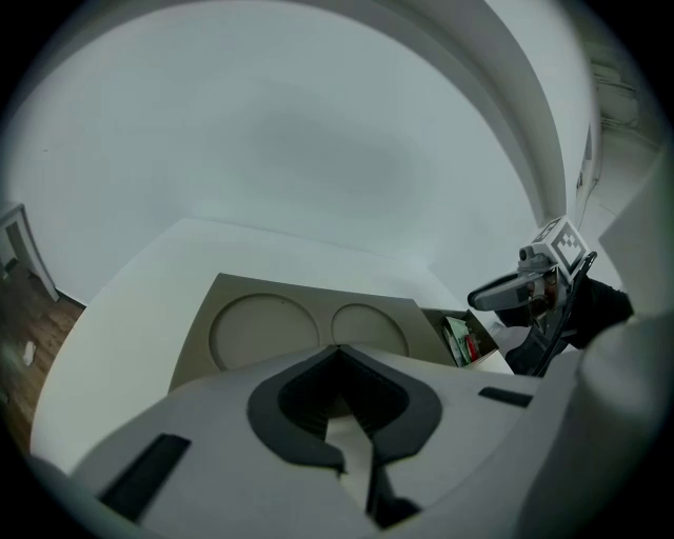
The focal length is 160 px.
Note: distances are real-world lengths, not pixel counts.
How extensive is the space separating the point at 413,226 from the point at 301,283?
0.39 meters

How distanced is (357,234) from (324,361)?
392mm

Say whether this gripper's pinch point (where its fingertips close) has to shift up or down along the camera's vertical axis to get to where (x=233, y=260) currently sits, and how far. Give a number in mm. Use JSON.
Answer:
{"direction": "up", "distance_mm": 69}

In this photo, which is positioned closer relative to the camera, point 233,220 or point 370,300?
point 370,300

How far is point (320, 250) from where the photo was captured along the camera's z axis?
1.260ft

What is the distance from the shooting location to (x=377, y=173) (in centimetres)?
34.9

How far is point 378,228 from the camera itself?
44.4 cm

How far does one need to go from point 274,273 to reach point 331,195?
231 millimetres

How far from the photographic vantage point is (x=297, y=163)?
30.4 centimetres

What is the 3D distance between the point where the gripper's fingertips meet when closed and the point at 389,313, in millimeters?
81

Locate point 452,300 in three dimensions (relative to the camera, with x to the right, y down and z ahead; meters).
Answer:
(0.362, 0.098, 0.435)

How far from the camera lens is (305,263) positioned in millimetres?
315

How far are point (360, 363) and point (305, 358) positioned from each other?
32 millimetres

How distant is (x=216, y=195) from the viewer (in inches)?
11.67

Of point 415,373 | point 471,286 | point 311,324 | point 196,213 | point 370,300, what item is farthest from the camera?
point 471,286

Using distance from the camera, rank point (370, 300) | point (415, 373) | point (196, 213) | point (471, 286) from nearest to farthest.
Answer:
point (415, 373) < point (370, 300) < point (196, 213) < point (471, 286)

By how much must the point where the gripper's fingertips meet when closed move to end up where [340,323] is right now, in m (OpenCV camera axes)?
(-0.005, -0.004, 0.030)

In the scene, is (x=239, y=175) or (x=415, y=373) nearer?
(x=415, y=373)

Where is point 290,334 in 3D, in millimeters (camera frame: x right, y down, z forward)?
(-36, 49, 114)

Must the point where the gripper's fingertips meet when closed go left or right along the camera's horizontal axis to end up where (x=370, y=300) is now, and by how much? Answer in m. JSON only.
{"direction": "right", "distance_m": 0.029}

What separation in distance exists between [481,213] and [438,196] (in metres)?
0.28

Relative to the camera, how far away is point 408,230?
46.7 centimetres

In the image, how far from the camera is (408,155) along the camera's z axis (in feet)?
1.09

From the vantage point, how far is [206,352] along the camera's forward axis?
0.09 metres

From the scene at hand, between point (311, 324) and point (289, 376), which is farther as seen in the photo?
point (311, 324)

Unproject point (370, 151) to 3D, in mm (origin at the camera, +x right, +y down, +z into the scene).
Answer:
(75, -275, 315)

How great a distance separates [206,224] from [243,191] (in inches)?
4.57
